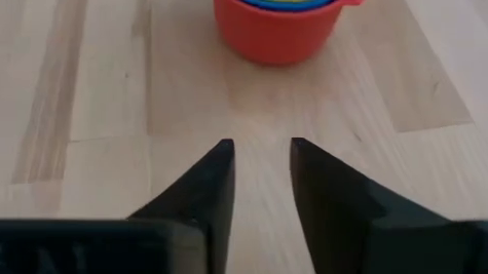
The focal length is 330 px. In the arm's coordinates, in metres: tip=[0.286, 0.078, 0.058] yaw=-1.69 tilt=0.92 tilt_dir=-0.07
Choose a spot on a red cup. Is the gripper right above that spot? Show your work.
Red cup: at (280, 25)
Spot straight below the gripper: (258, 206)
Gap right in the image ≈ 0.015 m
Gap up in the image ≈ 0.080 m
Image right, in the arm's axes = (cos(yaw), sin(yaw)) = (cos(-1.69), sin(-1.69)) = (-0.119, -0.993)
Image up, in the arm's axes = (-sin(yaw), cos(yaw)) = (0.993, -0.119)
Move = gap right · image right + gap up · image up = 0.015 · (-0.119, -0.993) + 0.080 · (0.993, -0.119) = (0.078, -0.024) m
New position = tip + move = (0.286, 0.078) + (0.078, -0.024) = (0.364, 0.054) m
Distance to move = √(0.078² + (-0.024)²) = 0.082 m
Lined up (within 0.02 m)? 0.082 ≥ 0.02, so no
